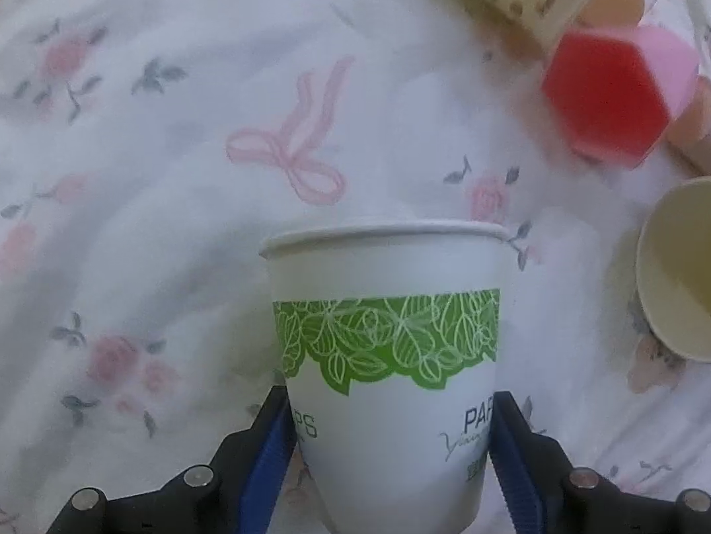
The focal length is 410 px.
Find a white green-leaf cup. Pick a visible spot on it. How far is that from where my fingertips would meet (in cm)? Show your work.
Where the fingertips would meet: pixel (389, 402), depth ~ 13.1 cm
White green-leaf cup: pixel (385, 313), depth ~ 8.4 cm
Forward = object depth - fingertip depth = 8.4 - 13.1 = -4.7 cm
Right of the fingertips ~ -0.1 cm
Down from the fingertips ~ -3.1 cm
Distance = sqrt(forward**2 + right**2 + down**2) = sqrt((-4.7)**2 + (-0.1)**2 + (-3.1)**2) = 5.6 cm
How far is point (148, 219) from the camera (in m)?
0.125
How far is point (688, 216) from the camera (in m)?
0.157
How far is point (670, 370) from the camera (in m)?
0.179
